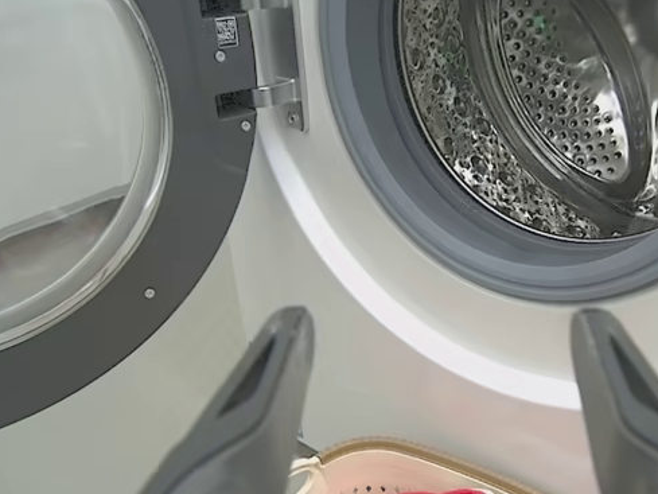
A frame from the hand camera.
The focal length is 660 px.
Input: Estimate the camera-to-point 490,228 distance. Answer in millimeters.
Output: Roughly 533 mm from the viewpoint.
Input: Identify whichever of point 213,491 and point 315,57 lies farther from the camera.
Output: Point 315,57 lies farther out.
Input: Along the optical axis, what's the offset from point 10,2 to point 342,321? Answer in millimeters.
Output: by 171 mm
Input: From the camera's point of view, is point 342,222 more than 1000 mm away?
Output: nope
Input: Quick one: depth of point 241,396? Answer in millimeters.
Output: I'd say 94 mm.
